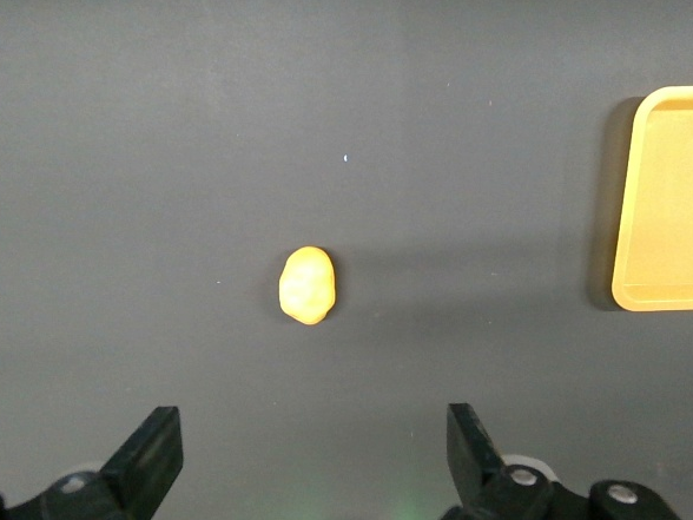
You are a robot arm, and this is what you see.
The estimated depth of the surface at (x=499, y=441) from the camera is 64 centimeters.
The surface at (x=381, y=311) sits 59 centimeters from the camera.
In camera coordinates, the surface at (x=17, y=406) has a depth of 61 centimeters.
